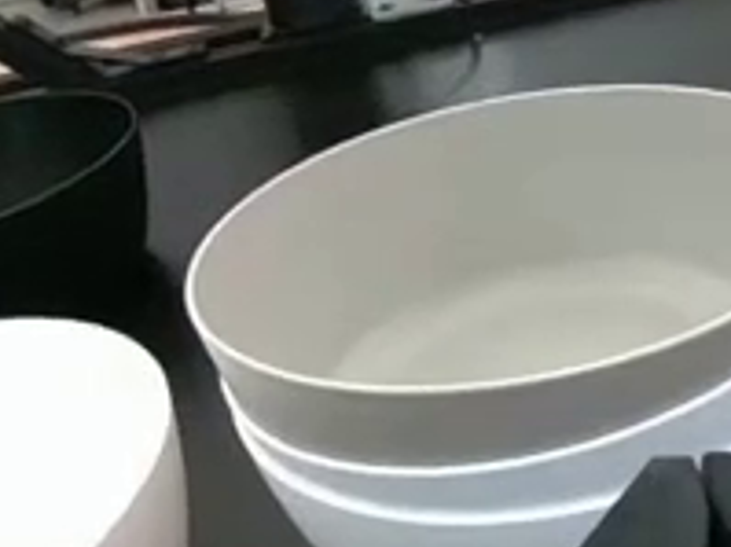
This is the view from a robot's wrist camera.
### Depth of pixel (9, 31) from the viewer?
1: 12.8 inches
2: 19.1 inches
3: 28.4 inches
4: 8.6 inches
3

### Work out how far pixel (67, 288) is from the camera's viewpoint.
1: 19.0 inches
2: 29.8 inches
1

### Pick the nearer of pixel (86, 523) and pixel (710, 27).
1: pixel (710, 27)
2: pixel (86, 523)
2

### pixel (446, 295) vs pixel (126, 181), which is further away
1: pixel (126, 181)
2: pixel (446, 295)
1

### Camera-to-pixel (148, 247) range?
1: 15.0 inches
2: 30.4 inches
3: 21.3 inches
3

### Could you tell me how far apart pixel (710, 27) and pixel (446, 295) really are?
1: 13.3 inches
2: 21.3 inches
1

